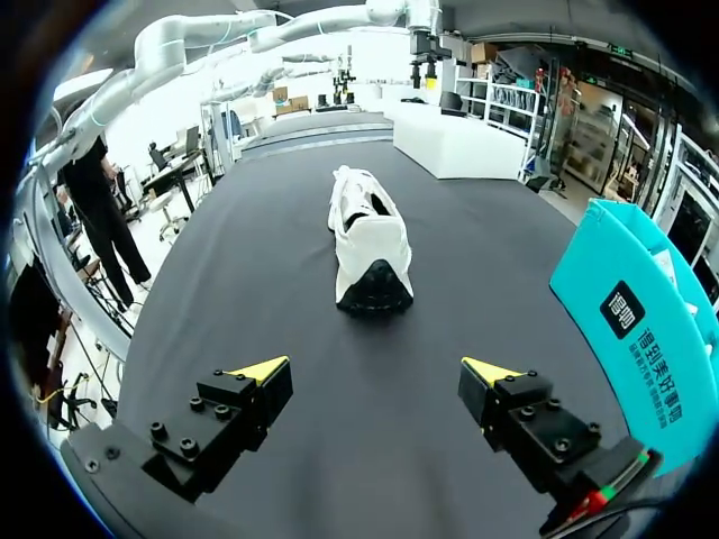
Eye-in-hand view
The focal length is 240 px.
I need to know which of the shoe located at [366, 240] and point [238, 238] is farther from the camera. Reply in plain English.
That would be point [238, 238].
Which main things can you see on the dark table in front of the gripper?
A sneaker, a turquoise box, a white box
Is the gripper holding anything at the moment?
No, its jaws are apart and empty.
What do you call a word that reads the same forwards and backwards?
A palindrome
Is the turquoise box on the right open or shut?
Open at the top
